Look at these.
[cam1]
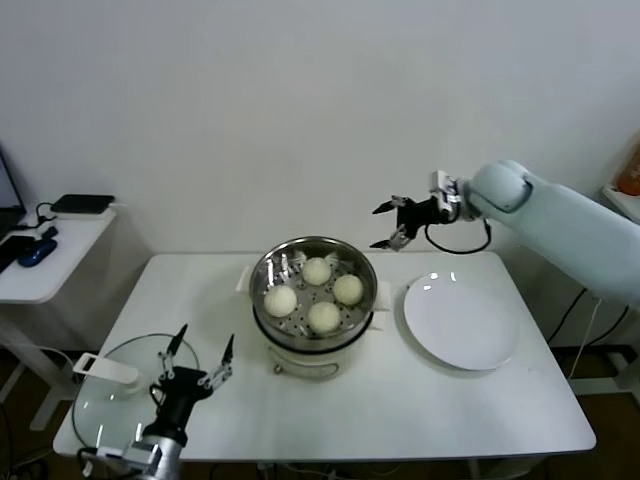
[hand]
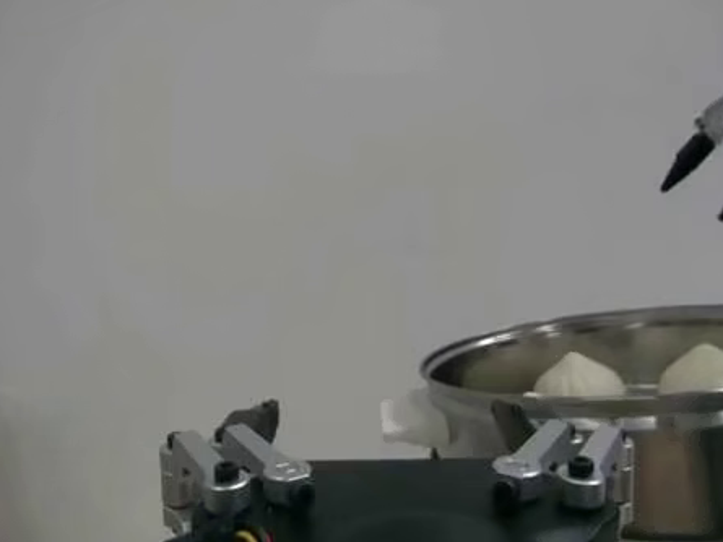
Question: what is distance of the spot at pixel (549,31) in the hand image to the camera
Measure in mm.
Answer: It's about 668mm away.

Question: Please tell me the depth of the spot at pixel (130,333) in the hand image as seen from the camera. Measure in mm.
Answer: I'd say 615mm.

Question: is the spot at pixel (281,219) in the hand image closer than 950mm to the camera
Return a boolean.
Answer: true

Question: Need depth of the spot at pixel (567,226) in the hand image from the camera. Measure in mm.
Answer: I'd estimate 675mm.

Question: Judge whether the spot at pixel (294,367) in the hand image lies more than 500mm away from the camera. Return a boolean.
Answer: true

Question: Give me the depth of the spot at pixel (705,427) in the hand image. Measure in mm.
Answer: Roughly 241mm.

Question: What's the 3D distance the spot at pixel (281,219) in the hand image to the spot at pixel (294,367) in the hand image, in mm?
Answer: About 177mm.

